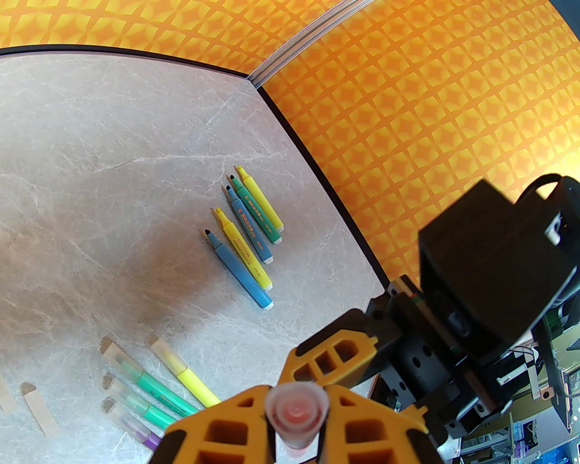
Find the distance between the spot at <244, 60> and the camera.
668 millimetres
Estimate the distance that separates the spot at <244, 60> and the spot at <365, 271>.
603 millimetres
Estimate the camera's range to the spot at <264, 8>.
496 millimetres
